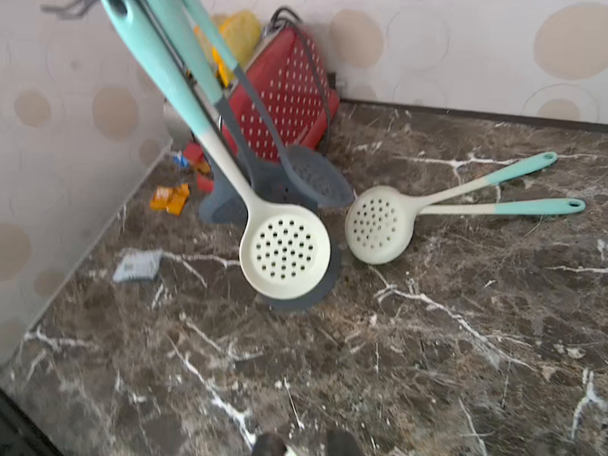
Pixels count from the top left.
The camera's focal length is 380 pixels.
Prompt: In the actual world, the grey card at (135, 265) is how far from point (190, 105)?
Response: It comes to 452 mm.

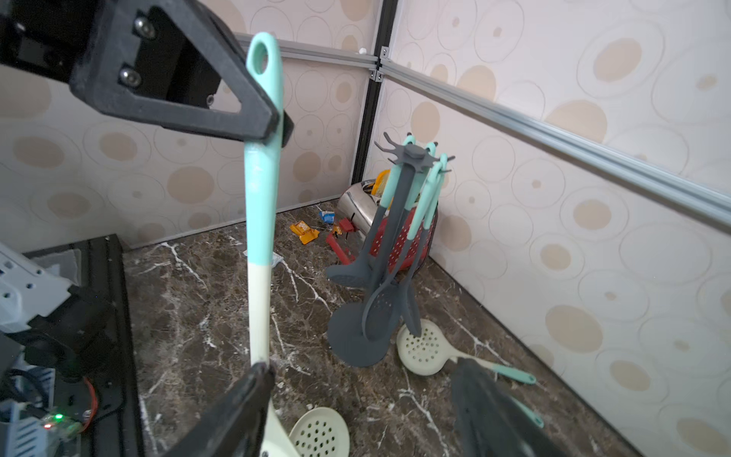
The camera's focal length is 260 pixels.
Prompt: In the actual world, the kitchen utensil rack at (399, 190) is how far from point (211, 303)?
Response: It comes to 468 mm.

